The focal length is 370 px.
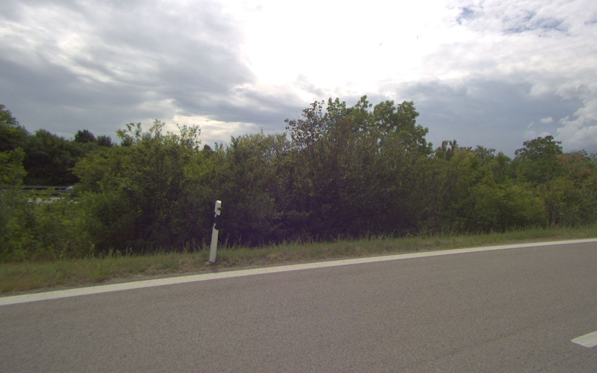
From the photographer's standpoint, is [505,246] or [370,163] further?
[370,163]

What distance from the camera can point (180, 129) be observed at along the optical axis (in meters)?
14.2

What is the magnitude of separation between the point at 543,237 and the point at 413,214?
18.3ft

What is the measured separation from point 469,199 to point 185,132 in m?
14.0

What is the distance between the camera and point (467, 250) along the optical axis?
791 cm

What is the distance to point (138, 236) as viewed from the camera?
11.6m

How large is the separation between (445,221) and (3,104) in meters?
62.4

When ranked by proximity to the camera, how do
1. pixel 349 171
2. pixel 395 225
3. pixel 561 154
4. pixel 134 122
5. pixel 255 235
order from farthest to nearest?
pixel 561 154 → pixel 395 225 → pixel 134 122 → pixel 349 171 → pixel 255 235

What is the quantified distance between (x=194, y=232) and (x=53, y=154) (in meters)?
55.3

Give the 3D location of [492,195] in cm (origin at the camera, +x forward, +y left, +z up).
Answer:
(1721, -893, -41)

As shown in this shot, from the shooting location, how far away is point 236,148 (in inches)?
667

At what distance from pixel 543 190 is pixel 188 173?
63.0 ft

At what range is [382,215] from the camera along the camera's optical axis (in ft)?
46.2

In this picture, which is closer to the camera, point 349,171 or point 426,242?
point 426,242

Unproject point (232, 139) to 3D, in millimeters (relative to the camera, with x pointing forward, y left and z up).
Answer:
(16670, 3044, 2045)

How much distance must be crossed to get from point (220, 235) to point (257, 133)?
6.70 m

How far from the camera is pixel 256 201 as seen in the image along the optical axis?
12196mm

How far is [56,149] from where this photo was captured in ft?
183

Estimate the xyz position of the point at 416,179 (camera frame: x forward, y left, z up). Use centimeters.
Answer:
(1599, -507, 30)

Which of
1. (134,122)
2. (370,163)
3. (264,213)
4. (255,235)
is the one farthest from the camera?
(370,163)

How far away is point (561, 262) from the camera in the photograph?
6909 millimetres

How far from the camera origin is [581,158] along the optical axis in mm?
62429

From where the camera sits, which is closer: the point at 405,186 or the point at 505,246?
the point at 505,246
